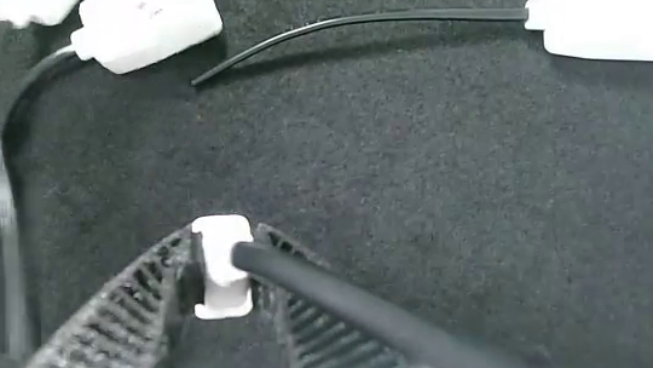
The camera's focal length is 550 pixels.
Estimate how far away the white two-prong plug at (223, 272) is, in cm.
13.1
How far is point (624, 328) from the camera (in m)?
0.17
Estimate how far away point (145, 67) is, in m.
0.22
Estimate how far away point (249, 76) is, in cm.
21.2
